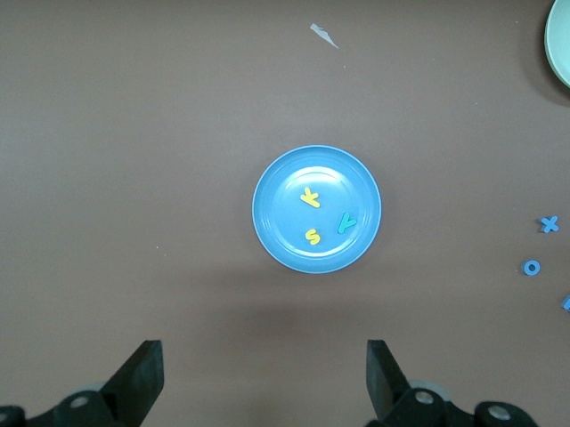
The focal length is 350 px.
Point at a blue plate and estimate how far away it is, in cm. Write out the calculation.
Location: (317, 204)
Opposite edges: (252, 209), (380, 209)
Size in pixels = 380 − 252 = 128 px
Real size ≈ 19.7 cm
Depth = focal length × real size ÷ size in pixels = 350 × 19.7 ÷ 128 = 53.9 cm
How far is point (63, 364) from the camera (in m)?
0.588
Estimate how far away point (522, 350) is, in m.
0.564
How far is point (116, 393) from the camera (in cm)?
11.3
